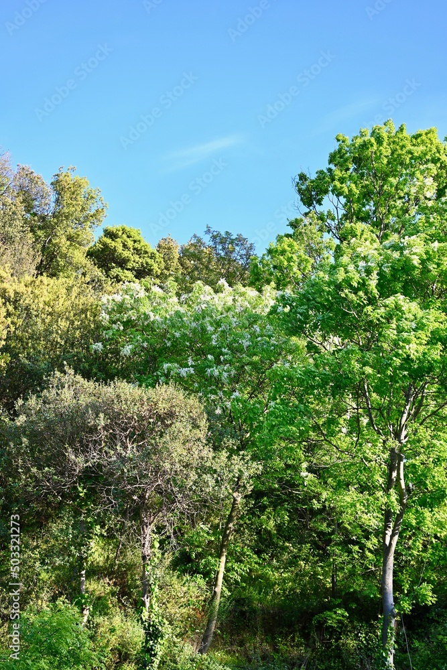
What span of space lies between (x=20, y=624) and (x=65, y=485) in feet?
8.40

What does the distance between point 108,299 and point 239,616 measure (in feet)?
34.1

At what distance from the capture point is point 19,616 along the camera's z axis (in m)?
9.84

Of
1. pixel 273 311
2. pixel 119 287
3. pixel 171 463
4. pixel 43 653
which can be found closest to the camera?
pixel 43 653

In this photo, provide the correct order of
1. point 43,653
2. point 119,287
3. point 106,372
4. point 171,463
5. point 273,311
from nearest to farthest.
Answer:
point 43,653 → point 171,463 → point 273,311 → point 106,372 → point 119,287

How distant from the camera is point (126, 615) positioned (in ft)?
37.4

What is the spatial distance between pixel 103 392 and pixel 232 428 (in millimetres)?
3643

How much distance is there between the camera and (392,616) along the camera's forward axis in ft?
34.5

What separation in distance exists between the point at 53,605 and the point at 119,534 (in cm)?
190

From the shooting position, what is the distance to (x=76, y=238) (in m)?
34.8

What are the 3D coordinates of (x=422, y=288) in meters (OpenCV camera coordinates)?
(4.50, -1.05, 11.20)

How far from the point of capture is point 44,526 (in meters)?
11.6

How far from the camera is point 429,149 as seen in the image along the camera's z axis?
1557cm

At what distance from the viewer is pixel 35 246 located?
101ft

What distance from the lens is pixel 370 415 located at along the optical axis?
1115 centimetres

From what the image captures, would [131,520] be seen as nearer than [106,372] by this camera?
Yes

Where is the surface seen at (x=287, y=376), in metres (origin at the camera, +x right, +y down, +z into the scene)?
(1.37, 0.90, 10.65)

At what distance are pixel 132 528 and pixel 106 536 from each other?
7.77ft

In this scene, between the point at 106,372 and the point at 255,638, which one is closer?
the point at 255,638

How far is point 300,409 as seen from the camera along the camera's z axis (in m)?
10.5

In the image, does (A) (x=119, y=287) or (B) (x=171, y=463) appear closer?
(B) (x=171, y=463)

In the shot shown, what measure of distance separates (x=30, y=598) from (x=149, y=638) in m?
3.13

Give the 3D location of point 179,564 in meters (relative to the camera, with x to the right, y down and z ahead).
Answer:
(-1.19, 6.28, 13.57)
